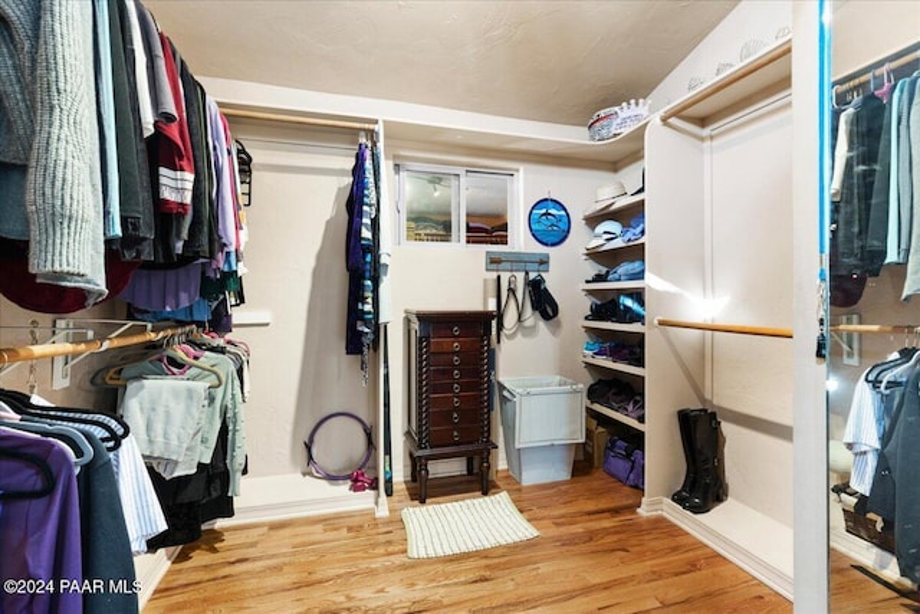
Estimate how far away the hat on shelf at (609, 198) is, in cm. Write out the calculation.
Opposite edges: (585, 214), (627, 193)
True size ≈ 32.3 cm
Size in pixels = √((627 − 585)² + (214 − 193)²) = 47 px
Focal length ≈ 400 px
Distance from the camera = focal length × true size / size in pixels = 400 × 32.3 / 47 = 274.9 cm
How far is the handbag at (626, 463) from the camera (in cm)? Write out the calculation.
Opposite edges: (623, 439), (623, 484)
True size ≈ 29.1 cm
Size in pixels = 484 − 439 = 45 px
Distance from the camera = focal length × true size / size in pixels = 400 × 29.1 / 45 = 258.7 cm
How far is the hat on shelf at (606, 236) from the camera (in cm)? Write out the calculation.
Opposite edges: (586, 244), (623, 228)
True size ≈ 27.2 cm
Size in pixels = √((623 − 586)² + (244 − 228)²) = 40 px
Distance from the camera = focal length × true size / size in pixels = 400 × 27.2 / 40 = 272.0 cm
